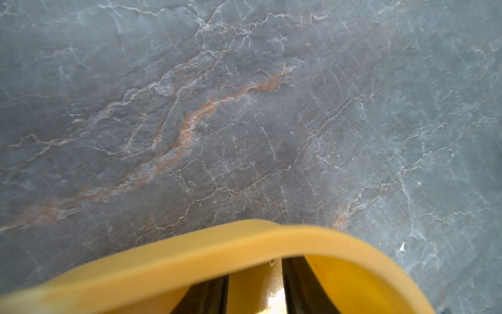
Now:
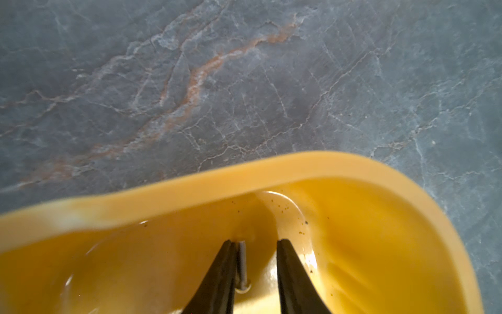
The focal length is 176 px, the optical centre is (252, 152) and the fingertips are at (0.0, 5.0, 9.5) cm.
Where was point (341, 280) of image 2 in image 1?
out of view
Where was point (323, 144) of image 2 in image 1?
[311, 185]
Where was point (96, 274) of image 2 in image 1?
out of view
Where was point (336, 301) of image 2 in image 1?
out of view
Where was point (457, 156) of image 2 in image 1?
[443, 196]
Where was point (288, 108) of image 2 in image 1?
[277, 150]
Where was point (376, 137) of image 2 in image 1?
[363, 178]
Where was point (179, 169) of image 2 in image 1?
[167, 211]
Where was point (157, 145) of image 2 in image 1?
[146, 187]
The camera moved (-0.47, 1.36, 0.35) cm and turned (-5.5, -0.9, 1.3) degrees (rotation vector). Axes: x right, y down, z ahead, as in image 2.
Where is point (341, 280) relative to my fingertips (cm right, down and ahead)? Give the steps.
Same point in image 1: out of view, so can't triangulate
Depth by eye ≈ 9.9 cm
Right of the camera ≈ 5.0 cm
Down from the camera ≈ 6.7 cm
Offset = (right, down, depth) − fingertips = (5.0, 6.7, 9.9) − (0.0, 5.0, 9.5) = (5.0, 1.7, 0.4) cm
Would closing now pinch that exact spot? maybe
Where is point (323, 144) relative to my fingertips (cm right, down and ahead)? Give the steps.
Same point in image 1: (311, 185)
Lens distortion: small, but non-square pixels can throw off triangulation
Depth by eye ≈ 11.4 cm
Right of the camera = (x − centre x) × depth ÷ focal length = (323 − 252) × 11.4 ÷ 176 = 4.6 cm
Down from the camera = (y − centre y) × depth ÷ focal length = (144 − 152) × 11.4 ÷ 176 = -0.5 cm
Offset = (right, down, depth) − fingertips = (4.6, -0.5, 11.4) − (0.0, 5.0, 9.5) = (4.6, -5.5, 1.9) cm
Would closing now pinch that exact spot? no
